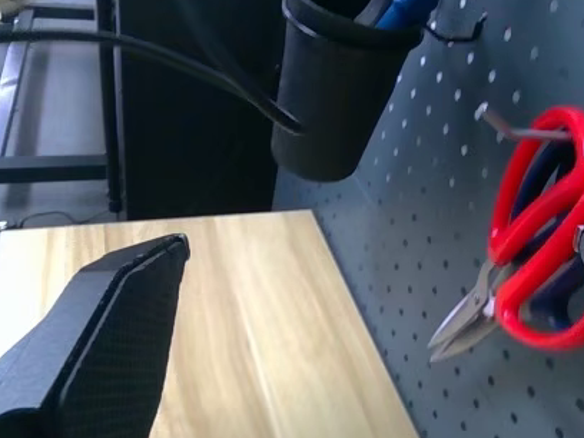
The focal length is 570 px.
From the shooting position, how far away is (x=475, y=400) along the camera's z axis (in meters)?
0.355

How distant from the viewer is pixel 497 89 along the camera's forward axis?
307 mm

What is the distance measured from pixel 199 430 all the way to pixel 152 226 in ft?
0.770

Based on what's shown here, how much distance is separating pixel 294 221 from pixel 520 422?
1.099 feet

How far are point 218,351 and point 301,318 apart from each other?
0.079 m

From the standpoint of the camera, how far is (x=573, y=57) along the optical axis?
0.256 meters

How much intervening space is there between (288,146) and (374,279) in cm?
15.9

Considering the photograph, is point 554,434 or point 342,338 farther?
point 342,338

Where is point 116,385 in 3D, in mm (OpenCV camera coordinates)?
(-23, 22, 76)

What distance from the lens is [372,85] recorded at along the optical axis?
325mm

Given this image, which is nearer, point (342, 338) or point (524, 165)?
point (524, 165)

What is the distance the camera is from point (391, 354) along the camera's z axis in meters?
0.456

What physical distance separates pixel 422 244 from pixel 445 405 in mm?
114

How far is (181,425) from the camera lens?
15.48 inches

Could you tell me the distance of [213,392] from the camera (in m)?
0.417

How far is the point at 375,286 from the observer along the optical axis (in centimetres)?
47.5

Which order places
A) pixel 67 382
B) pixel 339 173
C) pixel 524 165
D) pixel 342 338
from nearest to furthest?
pixel 67 382, pixel 524 165, pixel 339 173, pixel 342 338

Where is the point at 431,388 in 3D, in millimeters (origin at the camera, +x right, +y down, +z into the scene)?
(101, 123, 405)

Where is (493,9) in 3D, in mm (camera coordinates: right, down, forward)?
(113, -118, 305)

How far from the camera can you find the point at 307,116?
35.1 centimetres

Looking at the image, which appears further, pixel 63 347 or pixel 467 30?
pixel 467 30

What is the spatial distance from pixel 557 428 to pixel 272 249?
32.2 cm

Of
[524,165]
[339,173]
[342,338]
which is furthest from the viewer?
[342,338]
